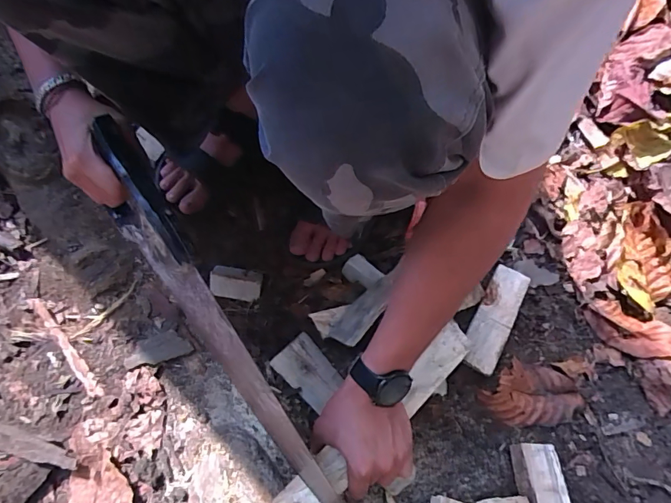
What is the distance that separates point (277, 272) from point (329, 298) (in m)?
0.080

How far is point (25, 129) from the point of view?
528 mm

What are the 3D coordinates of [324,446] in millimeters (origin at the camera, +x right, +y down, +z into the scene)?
(-14, 210, 451)

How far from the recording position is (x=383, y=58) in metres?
0.192

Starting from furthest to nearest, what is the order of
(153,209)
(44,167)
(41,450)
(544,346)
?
(544,346), (44,167), (41,450), (153,209)

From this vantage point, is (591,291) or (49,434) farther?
(591,291)

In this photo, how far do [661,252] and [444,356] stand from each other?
37.7cm

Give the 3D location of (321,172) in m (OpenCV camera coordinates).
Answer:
(-0.009, -0.041, 0.226)

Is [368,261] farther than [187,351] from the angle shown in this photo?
Yes

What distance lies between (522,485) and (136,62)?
61.1 centimetres

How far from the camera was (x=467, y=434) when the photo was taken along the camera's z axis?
1.795ft

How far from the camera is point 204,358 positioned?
529 millimetres

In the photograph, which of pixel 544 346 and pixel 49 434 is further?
pixel 544 346

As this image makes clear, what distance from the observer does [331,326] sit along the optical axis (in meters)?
0.555

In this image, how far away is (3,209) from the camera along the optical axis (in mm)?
542

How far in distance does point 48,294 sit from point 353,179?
49.6cm

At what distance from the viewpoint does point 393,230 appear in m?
0.638

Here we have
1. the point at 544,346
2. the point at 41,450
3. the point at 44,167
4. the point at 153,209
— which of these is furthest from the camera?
the point at 544,346

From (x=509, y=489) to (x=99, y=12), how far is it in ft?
2.109

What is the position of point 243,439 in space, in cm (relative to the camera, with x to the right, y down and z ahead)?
(-10.9, 21.8, 47.6)

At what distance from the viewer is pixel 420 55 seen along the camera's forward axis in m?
0.196

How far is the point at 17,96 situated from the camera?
0.526m

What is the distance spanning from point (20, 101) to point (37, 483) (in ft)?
1.584
